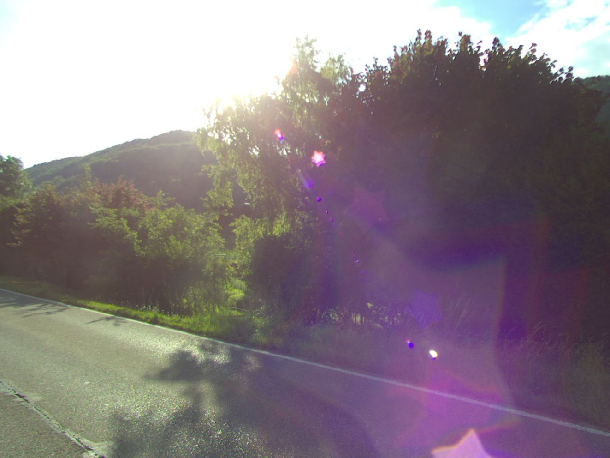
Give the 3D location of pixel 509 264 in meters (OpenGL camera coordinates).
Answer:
(4.02, -0.67, -8.74)

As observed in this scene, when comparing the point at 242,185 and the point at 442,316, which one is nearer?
the point at 442,316

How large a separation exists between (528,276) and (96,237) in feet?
54.8

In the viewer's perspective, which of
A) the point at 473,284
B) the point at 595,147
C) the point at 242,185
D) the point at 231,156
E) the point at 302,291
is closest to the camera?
the point at 595,147

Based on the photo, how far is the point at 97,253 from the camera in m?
20.0

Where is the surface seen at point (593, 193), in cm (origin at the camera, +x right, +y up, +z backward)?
(516, 62, -785)

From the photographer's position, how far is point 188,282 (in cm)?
1567

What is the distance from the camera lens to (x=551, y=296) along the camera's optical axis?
827 cm

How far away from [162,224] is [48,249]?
6.95 metres

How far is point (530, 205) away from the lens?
8.37 metres

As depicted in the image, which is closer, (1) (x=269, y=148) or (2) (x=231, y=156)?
(1) (x=269, y=148)

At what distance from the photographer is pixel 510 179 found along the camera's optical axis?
9.06 metres

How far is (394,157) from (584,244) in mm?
3813

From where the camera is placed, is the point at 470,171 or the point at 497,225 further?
the point at 470,171

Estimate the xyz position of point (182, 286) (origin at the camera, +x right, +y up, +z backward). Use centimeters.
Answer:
(-407, -190, -1581)

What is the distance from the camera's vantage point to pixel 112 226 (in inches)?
686

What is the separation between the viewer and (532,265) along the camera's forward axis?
26.3 feet

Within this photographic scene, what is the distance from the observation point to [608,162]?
311 inches

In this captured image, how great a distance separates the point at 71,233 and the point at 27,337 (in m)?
12.5

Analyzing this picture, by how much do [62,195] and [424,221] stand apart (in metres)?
19.8

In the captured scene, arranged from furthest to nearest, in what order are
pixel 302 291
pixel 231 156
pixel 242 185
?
pixel 242 185
pixel 231 156
pixel 302 291

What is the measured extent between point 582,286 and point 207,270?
11.9 meters

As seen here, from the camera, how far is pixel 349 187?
9.76 meters
